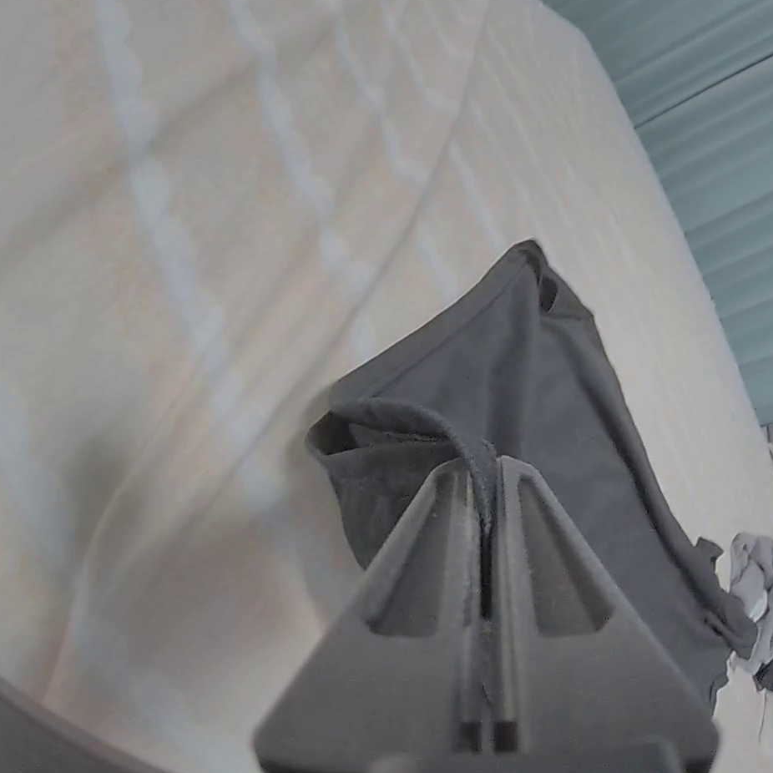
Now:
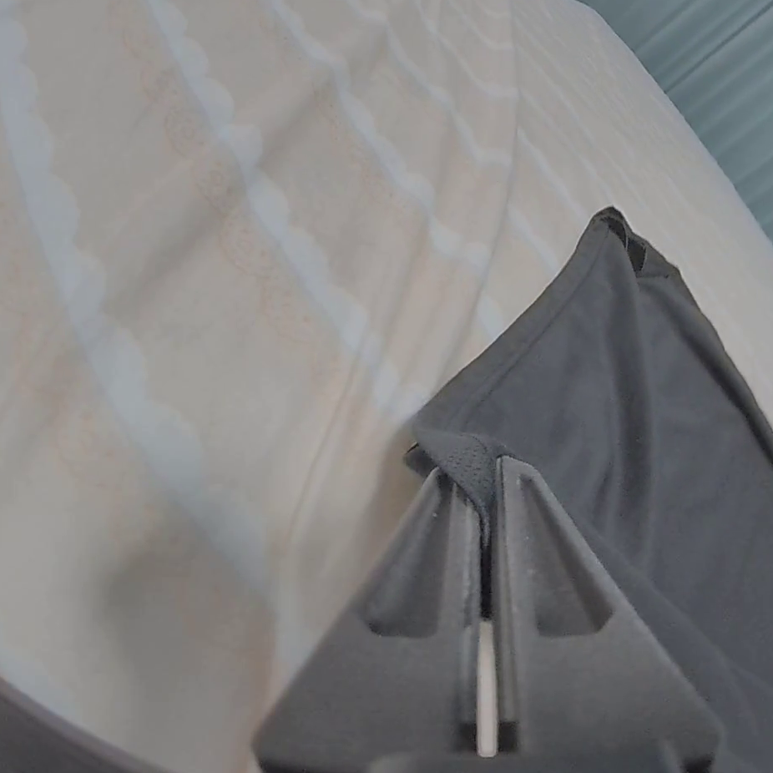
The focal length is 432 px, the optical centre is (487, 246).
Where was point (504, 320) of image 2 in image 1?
[377, 343]
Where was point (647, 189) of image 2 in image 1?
[583, 225]
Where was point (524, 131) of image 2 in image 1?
[460, 147]
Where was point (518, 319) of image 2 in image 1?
[394, 344]
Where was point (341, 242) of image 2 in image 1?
[214, 238]
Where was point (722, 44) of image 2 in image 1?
[701, 93]
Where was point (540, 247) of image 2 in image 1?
[441, 271]
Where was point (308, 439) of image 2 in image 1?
[135, 435]
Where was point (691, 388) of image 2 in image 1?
[578, 437]
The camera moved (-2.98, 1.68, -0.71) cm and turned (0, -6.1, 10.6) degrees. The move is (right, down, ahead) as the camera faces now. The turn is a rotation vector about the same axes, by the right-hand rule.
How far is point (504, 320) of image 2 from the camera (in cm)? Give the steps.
Match in image 1: (377, 343)
Lens distortion: small
Corrected for the turn = (377, 343) rotated by (0, 6.1, -10.6) degrees = (444, 355)
Disparity in x = 444 - 504 = -60 px
Pixels from centre = 444 - 487 = -43 px
Depth = (focal length · move right - pixels from centre · move ahead) / disparity = (432 · (-2.98) - (-43) · (-0.71)) / (-60) = (-1287.36 - 30.53) / (-60) = -1317.89 / (-60) = 22.0 cm
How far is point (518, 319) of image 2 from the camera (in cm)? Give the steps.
Match in image 1: (394, 344)
Lens distortion: small
Corrected for the turn = (394, 344) rotated by (0, 6.1, -10.6) degrees = (460, 354)
Disparity in x = 460 - 518 = -58 px
Pixels from centre = 460 - 487 = -27 px
Depth = (focal length · move right - pixels from centre · move ahead) / disparity = (432 · (-2.98) - (-27) · (-0.71)) / (-58) = (-1287.36 - 19.17) / (-58) = -1306.53 / (-58) = 22.5 cm
